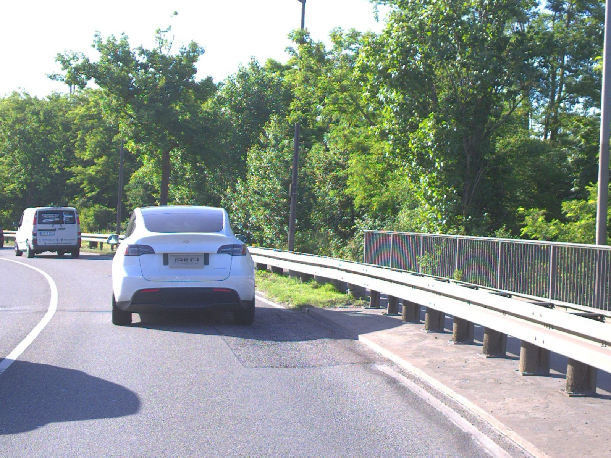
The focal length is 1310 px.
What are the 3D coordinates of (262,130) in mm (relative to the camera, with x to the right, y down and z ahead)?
(-1890, -4341, 58144)

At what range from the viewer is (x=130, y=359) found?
13358 mm

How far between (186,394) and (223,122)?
36339mm

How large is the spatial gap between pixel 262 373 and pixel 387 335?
3.43m

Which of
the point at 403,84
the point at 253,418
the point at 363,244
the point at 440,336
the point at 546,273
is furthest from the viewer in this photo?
the point at 363,244

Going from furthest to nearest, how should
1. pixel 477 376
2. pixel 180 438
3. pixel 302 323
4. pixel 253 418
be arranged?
pixel 302 323
pixel 477 376
pixel 253 418
pixel 180 438

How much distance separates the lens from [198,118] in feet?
159

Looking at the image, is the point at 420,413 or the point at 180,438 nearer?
the point at 180,438

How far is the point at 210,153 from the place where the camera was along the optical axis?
150 feet

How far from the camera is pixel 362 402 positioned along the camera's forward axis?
10.3 metres

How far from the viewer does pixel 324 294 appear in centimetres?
2155

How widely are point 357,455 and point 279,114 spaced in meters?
50.9

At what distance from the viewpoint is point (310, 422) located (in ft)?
30.7

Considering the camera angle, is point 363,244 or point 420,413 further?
point 363,244

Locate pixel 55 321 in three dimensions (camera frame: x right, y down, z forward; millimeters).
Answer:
(-3500, 1292, 18252)

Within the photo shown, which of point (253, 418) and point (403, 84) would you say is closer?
point (253, 418)

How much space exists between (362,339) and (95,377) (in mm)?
4424

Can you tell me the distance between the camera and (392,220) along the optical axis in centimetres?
3583

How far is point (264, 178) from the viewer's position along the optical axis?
177ft

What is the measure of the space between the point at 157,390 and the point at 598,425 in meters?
3.93

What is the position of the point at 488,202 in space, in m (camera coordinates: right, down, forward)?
(4.33, -0.62, 31.08)

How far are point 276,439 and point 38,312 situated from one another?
11.9 m

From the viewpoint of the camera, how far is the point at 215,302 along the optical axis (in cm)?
1647
